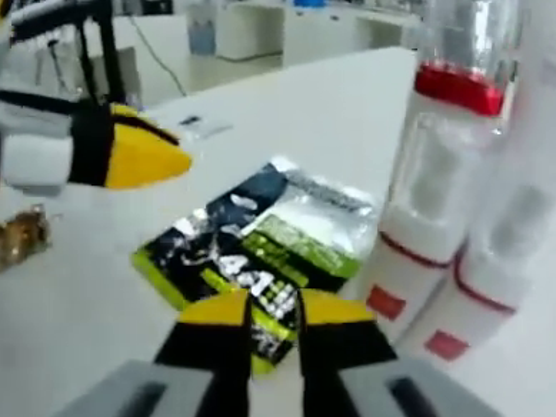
### dist point (332, 170) to the sachet at (260, 234)?
[A] 5.2 centimetres
[B] 11.1 centimetres
B

### dist the short bottles at (410, 242) to the tall bottle at (446, 127)?
[A] 6.8 centimetres
[B] 3.7 centimetres
[C] 12.4 centimetres
B

### dist point (443, 102) to point (245, 229)?
[A] 8.0 centimetres
[B] 63.6 centimetres
[C] 15.9 centimetres
[D] 31.8 centimetres
C

### dist point (166, 30) to point (219, 200)?
[A] 53.3 centimetres
[B] 100.7 centimetres
[C] 190.0 centimetres
C

### dist point (425, 196) to point (230, 27)?
[A] 233.9 centimetres
[B] 803.3 centimetres
[C] 352.9 centimetres
[D] 532.4 centimetres
C

### Report the depth value at the short bottles at (410, 242).
[A] 8.8 centimetres
[B] 5.0 centimetres
A

### Tell me how far into the scene the sachet at (260, 234) sits, measured from the camera.
[A] 21.2 centimetres
[B] 9.8 centimetres
[C] 45.8 centimetres
[D] 4.5 centimetres
A

### For point (245, 229) and the tall bottle at (446, 127), which is farther from the camera?
[A] the tall bottle at (446, 127)
[B] point (245, 229)
B

